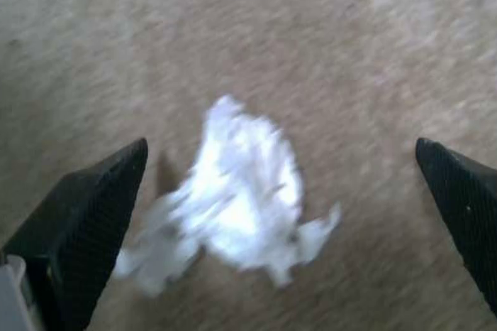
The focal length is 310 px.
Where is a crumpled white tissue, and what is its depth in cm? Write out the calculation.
Position in the image: (234, 201)
Endpoints: (176, 188), (300, 264)
Size in pixels = √((300 - 176)² + (264 - 188)²) = 145 px
Real size ≈ 5.7 cm
Depth = focal length × real size / size in pixels = 310 × 5.7 / 145 = 12.2 cm
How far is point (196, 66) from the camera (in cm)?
14.2
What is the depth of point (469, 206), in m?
0.090
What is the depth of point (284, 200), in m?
0.126
